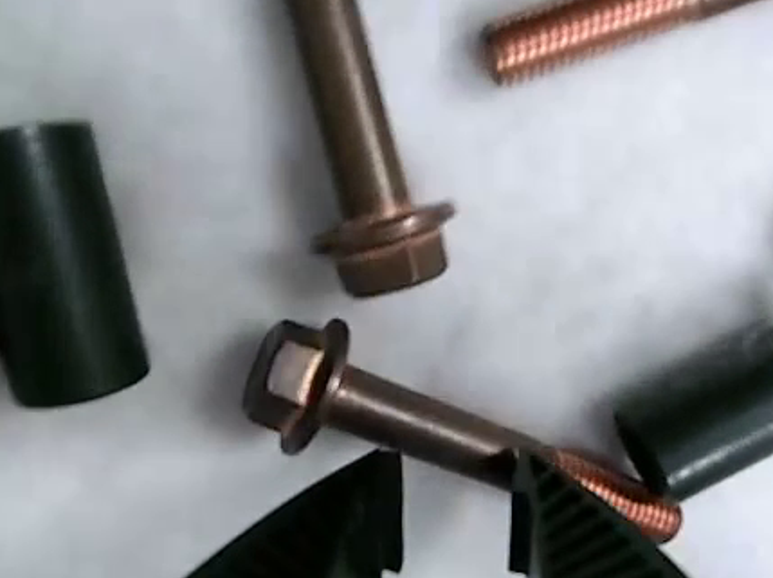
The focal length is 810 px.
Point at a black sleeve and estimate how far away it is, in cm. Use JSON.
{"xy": [737, 402], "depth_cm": 12.3}
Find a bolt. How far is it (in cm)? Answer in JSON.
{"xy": [406, 413], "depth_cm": 12.1}
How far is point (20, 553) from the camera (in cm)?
12.4
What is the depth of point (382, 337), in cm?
12.4
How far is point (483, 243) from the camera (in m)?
0.123
